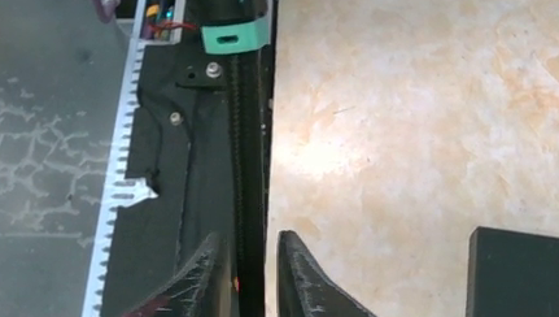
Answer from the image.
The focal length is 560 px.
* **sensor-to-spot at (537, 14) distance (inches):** 19.5
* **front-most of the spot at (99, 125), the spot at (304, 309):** spot at (304, 309)
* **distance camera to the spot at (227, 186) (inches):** 17.5
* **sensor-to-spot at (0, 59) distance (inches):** 20.2
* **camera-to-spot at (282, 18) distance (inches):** 20.3
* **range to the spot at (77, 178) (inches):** 17.9
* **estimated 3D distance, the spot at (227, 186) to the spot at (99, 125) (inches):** 5.0
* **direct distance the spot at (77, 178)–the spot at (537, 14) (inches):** 16.5
